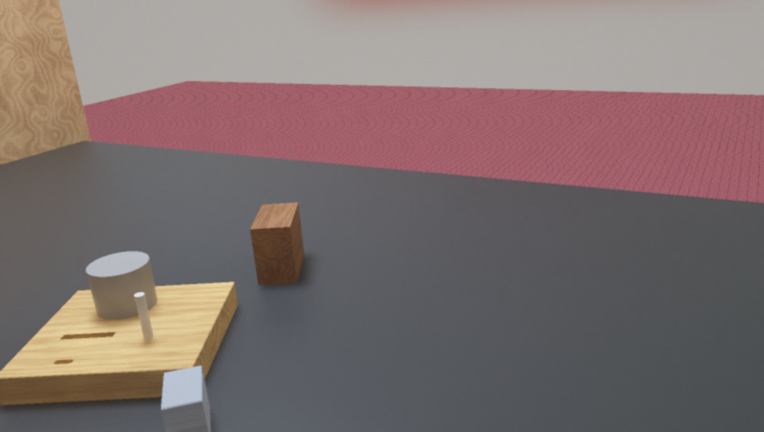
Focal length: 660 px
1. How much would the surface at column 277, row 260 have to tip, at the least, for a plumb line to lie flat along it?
0°
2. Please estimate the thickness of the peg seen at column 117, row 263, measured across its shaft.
4.0 cm
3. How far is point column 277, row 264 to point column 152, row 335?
12.0 cm
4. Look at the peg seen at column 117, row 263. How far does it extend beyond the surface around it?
3.2 cm
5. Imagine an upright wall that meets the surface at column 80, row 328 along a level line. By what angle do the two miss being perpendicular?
0°
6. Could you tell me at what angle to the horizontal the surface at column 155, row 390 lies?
90°
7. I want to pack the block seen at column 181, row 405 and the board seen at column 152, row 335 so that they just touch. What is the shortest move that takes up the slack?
1.6 cm
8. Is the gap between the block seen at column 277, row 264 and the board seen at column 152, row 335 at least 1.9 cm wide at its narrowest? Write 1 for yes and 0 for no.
1
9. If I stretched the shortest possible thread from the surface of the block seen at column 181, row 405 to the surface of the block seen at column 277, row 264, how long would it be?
15.3 cm
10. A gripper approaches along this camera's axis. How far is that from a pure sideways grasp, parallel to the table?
21°
